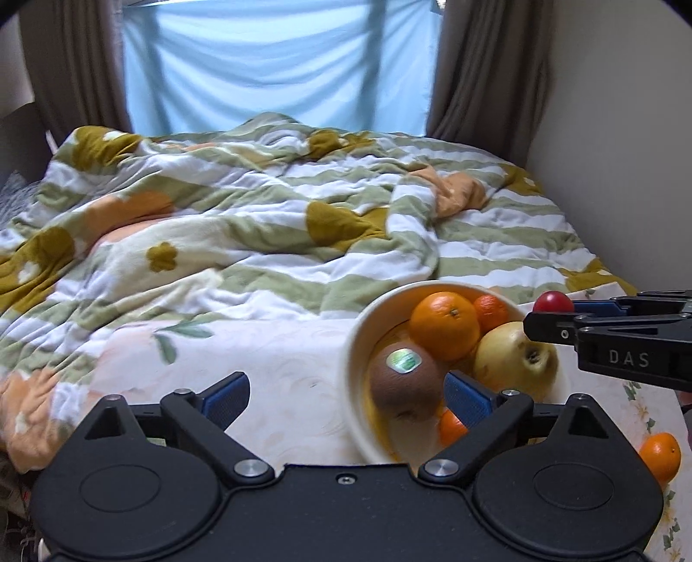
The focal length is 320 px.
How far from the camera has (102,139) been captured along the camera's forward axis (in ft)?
2.086

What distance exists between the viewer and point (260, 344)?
0.271 meters

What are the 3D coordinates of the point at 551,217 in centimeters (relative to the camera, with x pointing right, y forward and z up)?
(57.9, 75.7, 23.8)

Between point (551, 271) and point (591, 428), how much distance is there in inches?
24.12

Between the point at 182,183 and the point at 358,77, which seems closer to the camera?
the point at 182,183

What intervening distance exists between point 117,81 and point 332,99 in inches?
35.44

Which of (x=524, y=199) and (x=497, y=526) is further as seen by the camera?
(x=524, y=199)

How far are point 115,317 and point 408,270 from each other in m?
0.540

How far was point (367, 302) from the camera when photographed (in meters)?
0.481

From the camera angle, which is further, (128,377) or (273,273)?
(273,273)

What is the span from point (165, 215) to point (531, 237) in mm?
893

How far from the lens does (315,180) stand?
0.818 m

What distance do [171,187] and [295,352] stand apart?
2.006ft

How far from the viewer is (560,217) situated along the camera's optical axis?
0.756 meters

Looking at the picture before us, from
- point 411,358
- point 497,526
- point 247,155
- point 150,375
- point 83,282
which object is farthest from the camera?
point 247,155

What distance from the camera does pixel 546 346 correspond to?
0.675ft

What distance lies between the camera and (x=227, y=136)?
0.922 meters

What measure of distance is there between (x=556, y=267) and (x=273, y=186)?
2.263 ft

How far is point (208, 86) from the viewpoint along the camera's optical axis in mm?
1025

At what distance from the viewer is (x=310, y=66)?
1.038m

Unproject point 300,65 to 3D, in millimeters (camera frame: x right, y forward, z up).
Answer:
(-184, 1026, 943)

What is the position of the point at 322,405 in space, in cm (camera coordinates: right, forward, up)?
(-1.9, 23.8, -8.0)

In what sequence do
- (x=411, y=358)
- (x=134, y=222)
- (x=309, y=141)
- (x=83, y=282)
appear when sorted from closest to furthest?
1. (x=411, y=358)
2. (x=83, y=282)
3. (x=134, y=222)
4. (x=309, y=141)
